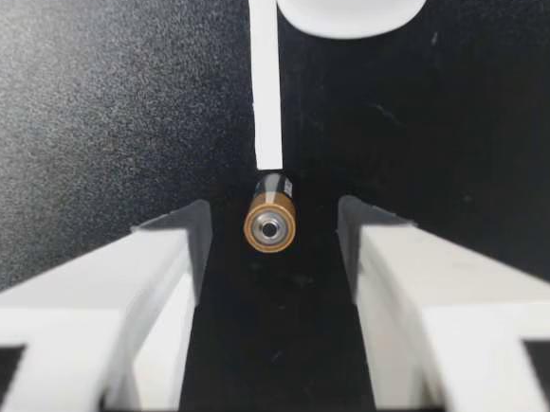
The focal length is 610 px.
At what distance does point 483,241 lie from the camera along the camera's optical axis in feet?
0.705

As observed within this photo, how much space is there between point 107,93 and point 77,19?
2.5 cm

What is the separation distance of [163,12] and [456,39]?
0.097 metres

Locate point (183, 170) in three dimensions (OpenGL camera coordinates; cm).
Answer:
(-3.2, 1.2, -21.1)

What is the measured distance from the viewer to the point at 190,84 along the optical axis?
0.671ft

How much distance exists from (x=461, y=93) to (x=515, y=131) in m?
0.023

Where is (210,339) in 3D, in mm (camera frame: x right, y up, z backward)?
(-25, -51, -227)

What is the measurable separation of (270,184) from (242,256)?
0.035 metres

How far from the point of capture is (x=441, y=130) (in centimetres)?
20.7

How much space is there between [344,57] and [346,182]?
42mm

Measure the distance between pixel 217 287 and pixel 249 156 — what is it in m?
0.050

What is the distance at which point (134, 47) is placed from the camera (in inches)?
7.95

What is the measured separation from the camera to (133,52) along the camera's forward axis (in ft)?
0.664

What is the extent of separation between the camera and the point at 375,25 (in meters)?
0.189

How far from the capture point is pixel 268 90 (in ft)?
0.671

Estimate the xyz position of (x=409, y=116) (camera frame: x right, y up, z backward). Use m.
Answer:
(0.045, 0.030, -0.206)

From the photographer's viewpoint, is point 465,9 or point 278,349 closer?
point 465,9

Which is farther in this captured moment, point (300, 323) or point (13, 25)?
point (300, 323)

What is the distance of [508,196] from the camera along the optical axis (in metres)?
0.211

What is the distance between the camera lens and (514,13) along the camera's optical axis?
0.650 feet
